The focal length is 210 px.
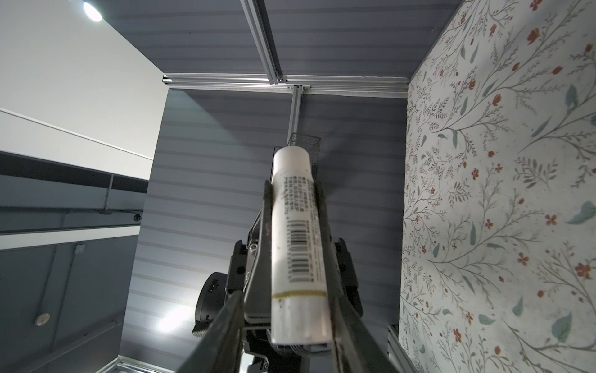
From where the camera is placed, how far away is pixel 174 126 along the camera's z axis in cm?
85.6

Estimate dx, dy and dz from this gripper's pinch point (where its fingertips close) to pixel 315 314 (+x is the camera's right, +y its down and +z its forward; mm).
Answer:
(11, -4, -17)

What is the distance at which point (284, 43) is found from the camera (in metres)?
0.635

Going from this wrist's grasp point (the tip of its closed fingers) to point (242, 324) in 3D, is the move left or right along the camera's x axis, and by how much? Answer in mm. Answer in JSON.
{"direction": "left", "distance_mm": 18}

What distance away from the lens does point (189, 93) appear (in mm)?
870

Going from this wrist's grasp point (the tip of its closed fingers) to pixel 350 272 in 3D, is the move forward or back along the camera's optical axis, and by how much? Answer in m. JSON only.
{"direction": "forward", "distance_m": 0.069}

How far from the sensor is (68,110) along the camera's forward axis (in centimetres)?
147.1

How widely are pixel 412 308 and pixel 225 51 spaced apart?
880 millimetres

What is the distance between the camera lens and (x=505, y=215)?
0.275m

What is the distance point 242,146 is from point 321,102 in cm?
33.4

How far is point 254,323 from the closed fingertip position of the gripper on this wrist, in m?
0.058

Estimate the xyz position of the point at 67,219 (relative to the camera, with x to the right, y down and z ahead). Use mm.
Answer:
(-2072, 333, 1964)

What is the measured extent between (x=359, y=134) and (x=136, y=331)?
1.044 metres

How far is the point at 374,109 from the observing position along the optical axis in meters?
0.745

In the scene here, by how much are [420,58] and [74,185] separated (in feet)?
9.060

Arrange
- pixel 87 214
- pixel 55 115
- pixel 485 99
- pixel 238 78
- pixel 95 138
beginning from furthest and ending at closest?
pixel 87 214
pixel 95 138
pixel 55 115
pixel 238 78
pixel 485 99

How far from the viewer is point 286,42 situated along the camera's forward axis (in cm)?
63.0

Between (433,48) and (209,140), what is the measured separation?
75.0 cm

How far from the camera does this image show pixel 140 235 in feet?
2.648

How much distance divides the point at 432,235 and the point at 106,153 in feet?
7.601

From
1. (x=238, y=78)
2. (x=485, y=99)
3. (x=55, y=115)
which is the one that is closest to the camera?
(x=485, y=99)

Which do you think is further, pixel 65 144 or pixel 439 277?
pixel 65 144

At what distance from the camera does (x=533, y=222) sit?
0.239 m

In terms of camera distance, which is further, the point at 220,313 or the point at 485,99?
the point at 485,99

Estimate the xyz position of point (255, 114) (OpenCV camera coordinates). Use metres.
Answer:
(-0.121, -0.242, 0.808)

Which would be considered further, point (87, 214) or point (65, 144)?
point (87, 214)

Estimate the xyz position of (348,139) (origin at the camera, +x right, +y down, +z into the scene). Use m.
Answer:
(0.216, -0.141, 0.744)
